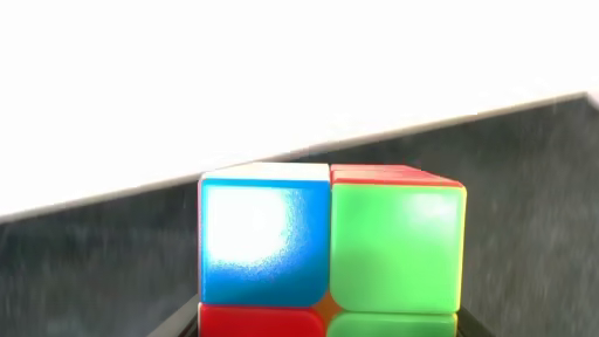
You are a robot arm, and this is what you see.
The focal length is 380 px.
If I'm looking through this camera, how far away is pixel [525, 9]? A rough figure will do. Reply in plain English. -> Pixel [525, 9] sits 0.23 m from the camera.
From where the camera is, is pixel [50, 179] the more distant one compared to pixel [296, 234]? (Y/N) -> Y.
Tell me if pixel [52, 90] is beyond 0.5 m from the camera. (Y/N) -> N.
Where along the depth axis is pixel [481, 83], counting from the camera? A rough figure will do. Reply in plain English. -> Pixel [481, 83] lies at roughly 0.21 m from the camera.
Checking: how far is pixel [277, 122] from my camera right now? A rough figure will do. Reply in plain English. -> Looking through the camera, pixel [277, 122] is about 0.21 m away.
